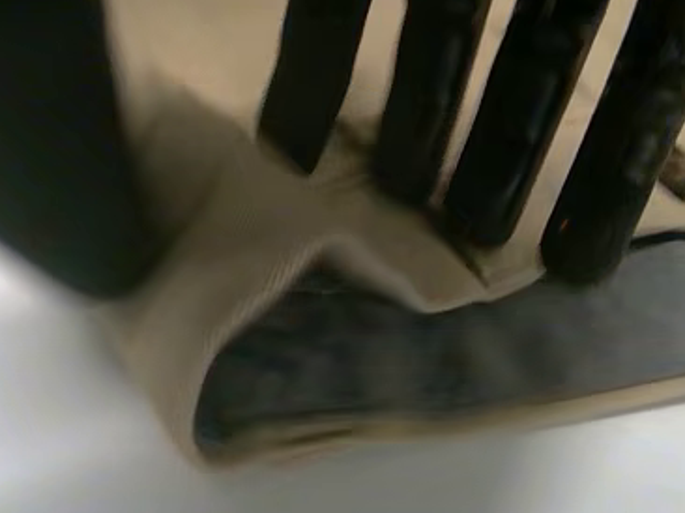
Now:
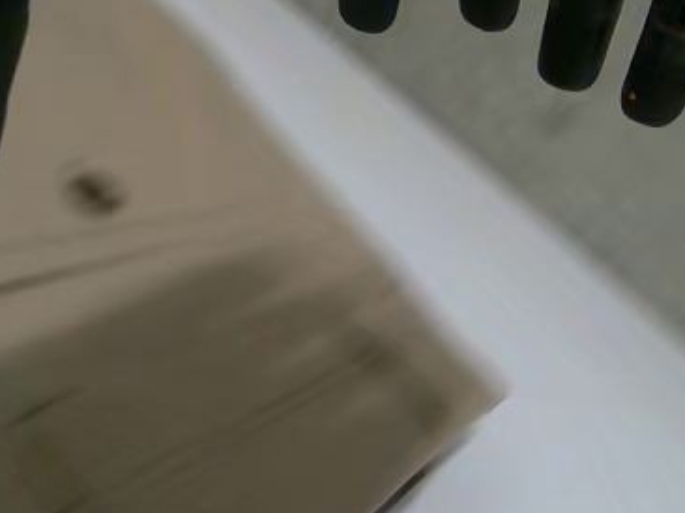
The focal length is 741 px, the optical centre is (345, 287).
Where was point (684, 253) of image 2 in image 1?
out of view
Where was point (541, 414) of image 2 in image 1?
out of view
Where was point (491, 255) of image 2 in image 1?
out of view
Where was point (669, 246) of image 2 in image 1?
out of view
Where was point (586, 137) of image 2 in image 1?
out of view
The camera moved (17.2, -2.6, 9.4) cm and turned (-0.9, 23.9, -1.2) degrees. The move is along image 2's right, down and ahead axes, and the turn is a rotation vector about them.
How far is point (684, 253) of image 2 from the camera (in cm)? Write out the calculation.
Match in image 1: out of view, so can't triangulate
Depth: about 58.3 cm
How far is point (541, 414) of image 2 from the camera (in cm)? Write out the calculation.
Match in image 1: out of view, so can't triangulate
Depth: about 36.6 cm
